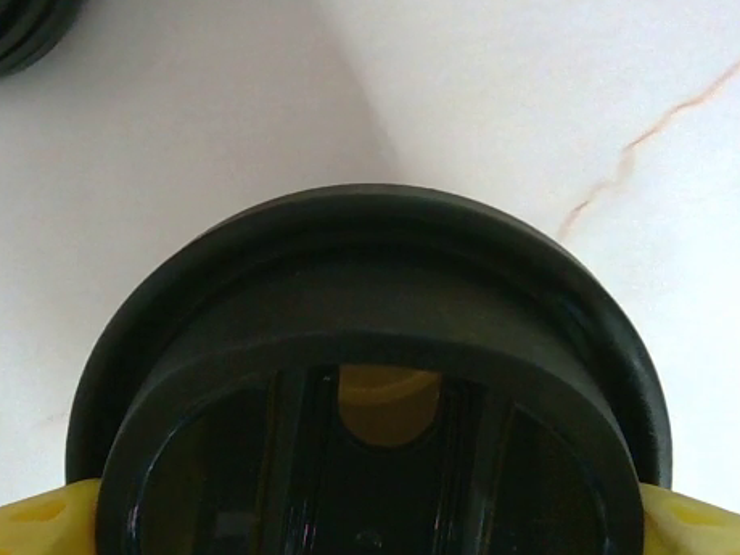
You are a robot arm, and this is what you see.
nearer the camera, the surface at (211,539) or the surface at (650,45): surface at (211,539)
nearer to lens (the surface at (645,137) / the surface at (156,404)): surface at (156,404)
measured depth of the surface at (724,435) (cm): 22.6
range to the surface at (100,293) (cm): 20.8
